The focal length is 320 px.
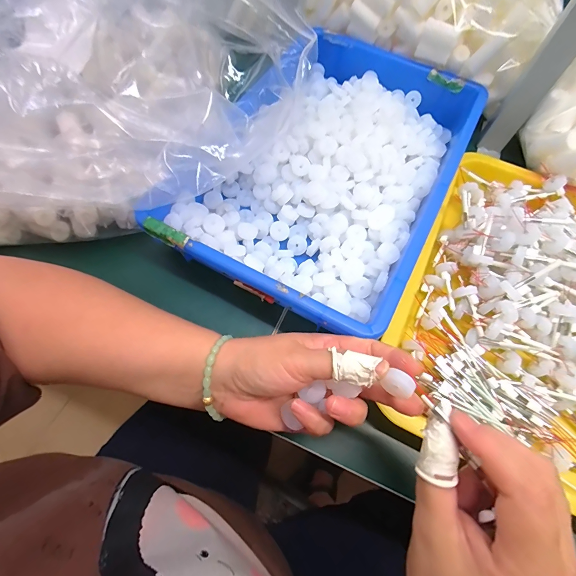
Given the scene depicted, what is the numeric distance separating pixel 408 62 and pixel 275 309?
356 millimetres

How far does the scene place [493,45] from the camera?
0.35 meters

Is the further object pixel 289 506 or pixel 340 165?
pixel 289 506

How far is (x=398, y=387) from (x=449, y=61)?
1.330ft

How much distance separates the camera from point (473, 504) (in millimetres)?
186

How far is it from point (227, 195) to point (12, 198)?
0.20 metres

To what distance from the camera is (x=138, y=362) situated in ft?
0.76

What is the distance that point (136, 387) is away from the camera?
0.785 ft

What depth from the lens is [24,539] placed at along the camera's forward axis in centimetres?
17.8

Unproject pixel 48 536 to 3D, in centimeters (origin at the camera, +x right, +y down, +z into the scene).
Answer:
(-14.2, 14.7, 18.7)

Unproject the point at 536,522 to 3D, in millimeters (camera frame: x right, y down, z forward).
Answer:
(109, 104, 139)

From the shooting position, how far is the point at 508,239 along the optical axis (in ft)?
0.96

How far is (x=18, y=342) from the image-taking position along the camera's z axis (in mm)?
223

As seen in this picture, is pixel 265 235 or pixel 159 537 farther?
pixel 265 235

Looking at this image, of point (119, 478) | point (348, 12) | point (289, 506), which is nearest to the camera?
point (119, 478)

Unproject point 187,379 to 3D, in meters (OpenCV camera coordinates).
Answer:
(-0.074, 0.067, 0.231)

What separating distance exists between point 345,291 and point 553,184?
271 mm

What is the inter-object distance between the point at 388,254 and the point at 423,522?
20.5cm

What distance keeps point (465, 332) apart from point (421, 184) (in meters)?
0.16

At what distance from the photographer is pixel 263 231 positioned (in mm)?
341

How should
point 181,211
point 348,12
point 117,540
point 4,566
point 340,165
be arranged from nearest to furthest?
1. point 4,566
2. point 117,540
3. point 181,211
4. point 340,165
5. point 348,12

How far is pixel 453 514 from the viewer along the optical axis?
170mm

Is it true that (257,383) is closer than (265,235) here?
Yes
